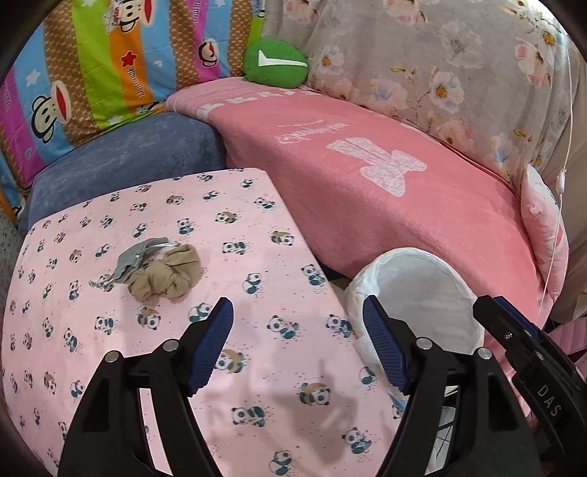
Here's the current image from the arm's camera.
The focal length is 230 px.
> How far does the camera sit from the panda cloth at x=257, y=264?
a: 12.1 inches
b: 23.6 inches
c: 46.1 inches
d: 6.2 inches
a
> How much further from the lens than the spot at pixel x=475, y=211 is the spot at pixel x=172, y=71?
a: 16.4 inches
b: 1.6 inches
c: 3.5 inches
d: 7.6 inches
d
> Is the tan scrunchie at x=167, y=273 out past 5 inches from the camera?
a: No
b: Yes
b
